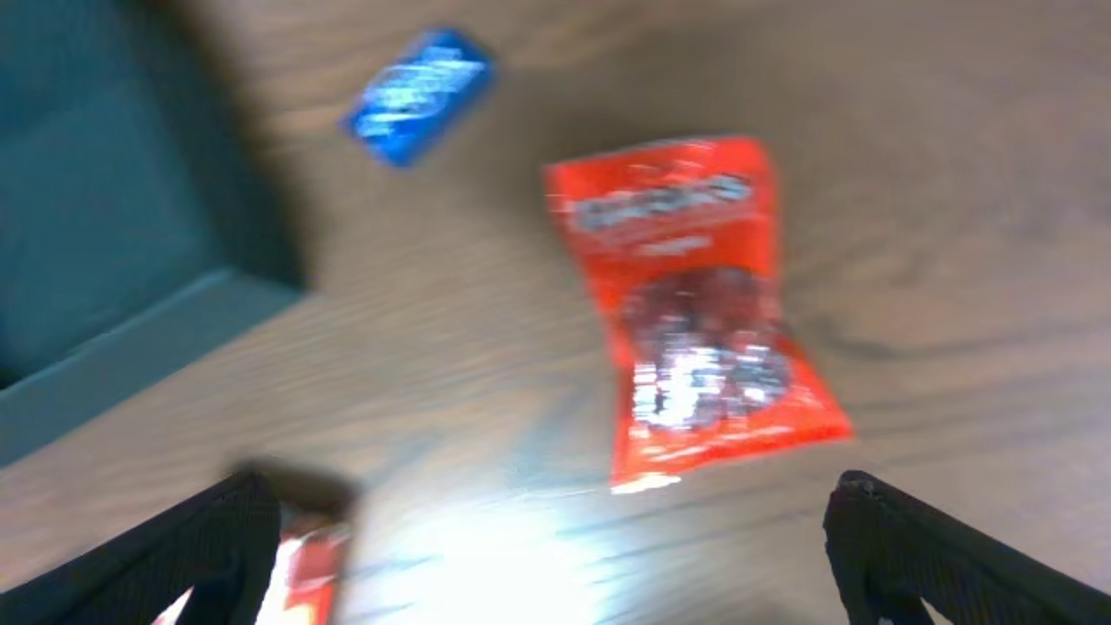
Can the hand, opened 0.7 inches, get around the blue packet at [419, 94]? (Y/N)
N
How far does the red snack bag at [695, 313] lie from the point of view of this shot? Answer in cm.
26.1 centimeters
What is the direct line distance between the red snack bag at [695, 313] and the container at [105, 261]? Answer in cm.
33.3 centimeters
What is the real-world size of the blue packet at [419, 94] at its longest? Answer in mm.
81 millimeters
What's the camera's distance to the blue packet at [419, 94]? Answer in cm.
29.9 centimeters
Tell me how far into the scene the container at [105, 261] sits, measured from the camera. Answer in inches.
12.7 inches
